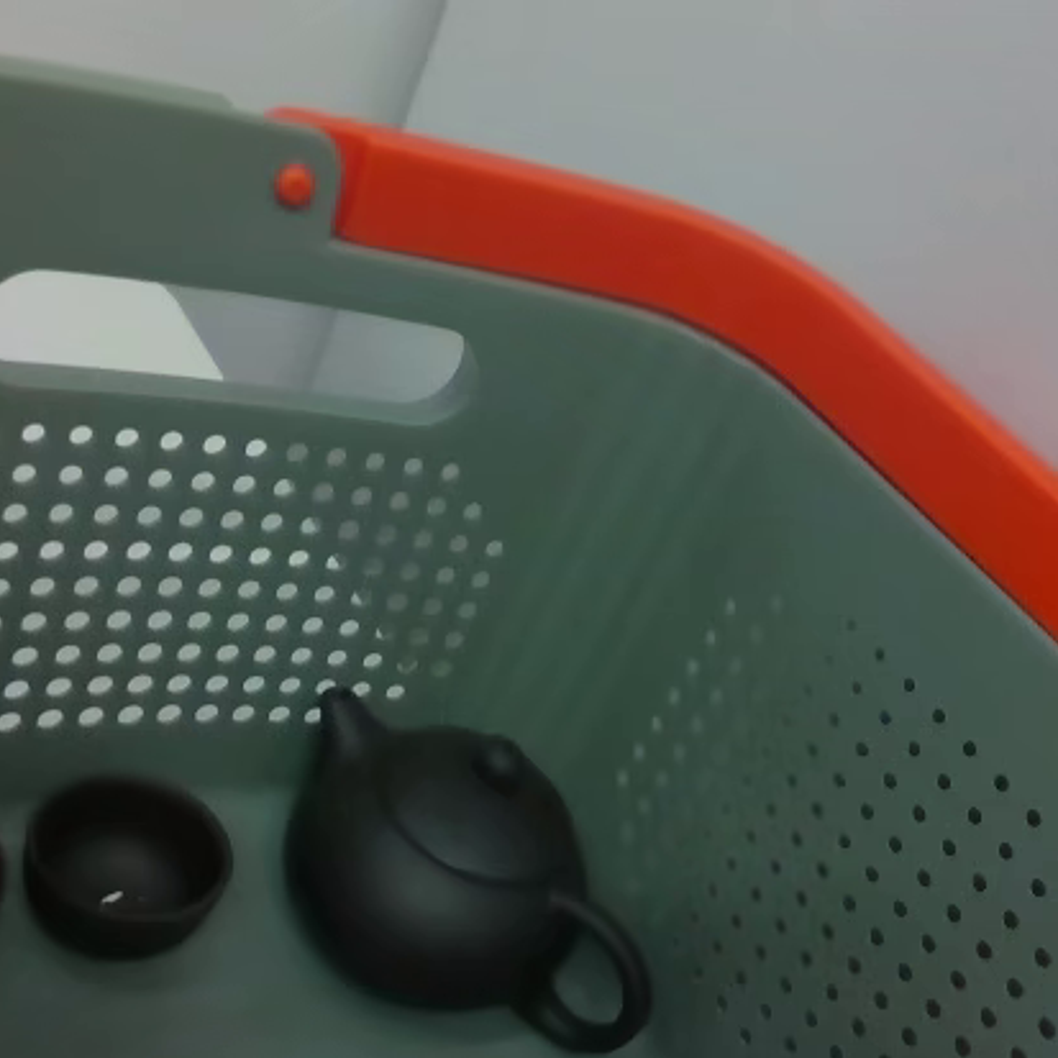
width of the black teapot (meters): 0.085
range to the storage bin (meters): 0.353
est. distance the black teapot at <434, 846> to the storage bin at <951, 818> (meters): 0.124
